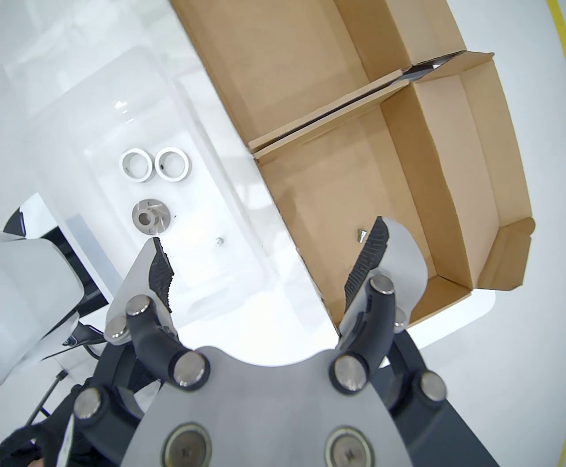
Prompt: Distance of the dull grey metal hub at (151,216) from the lens, in cm?
Response: 30.8 centimetres.

Prompt: camera to the spot at (73,217) distance pls
Use cm.
Response: 32.8 centimetres.

Prompt: What is the true 3D distance from the dull grey metal hub at (151,216) to the spot at (143,44), in cm?
Response: 24.3 centimetres.

Prompt: Hey, which is nearer the camera, the spot at (143,44) or the spot at (494,164)?
Response: The spot at (143,44).

Prompt: How far back from the lens is the spot at (151,15), in cm?
Response: 27.8 centimetres.

